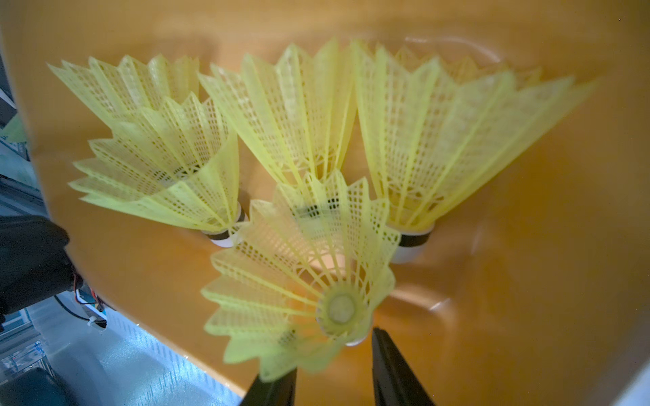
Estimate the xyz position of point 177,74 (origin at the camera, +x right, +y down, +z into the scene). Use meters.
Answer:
(-0.076, -0.065, 0.117)

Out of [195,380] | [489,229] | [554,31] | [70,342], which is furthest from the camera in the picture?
[70,342]

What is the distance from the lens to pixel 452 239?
0.357ft

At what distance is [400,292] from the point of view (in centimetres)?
12.6

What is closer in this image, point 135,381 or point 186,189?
point 186,189

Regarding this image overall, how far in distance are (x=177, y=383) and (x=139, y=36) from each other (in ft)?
1.066

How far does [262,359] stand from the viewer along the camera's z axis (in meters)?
0.075

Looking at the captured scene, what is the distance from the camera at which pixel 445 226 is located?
109mm

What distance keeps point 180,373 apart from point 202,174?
27.1 centimetres

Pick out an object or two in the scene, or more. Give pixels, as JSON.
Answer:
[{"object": "box", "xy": [528, 245]}]

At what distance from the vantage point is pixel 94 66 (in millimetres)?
103

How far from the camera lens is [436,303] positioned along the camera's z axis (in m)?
0.119

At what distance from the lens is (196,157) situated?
0.122 meters

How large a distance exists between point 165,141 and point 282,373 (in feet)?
0.387

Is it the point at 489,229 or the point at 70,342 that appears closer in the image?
the point at 489,229

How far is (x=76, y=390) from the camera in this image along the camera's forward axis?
0.463 meters

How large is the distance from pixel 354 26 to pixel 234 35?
2.59 inches

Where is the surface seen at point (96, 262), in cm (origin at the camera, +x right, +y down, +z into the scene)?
(-14.4, 3.1, 14.2)
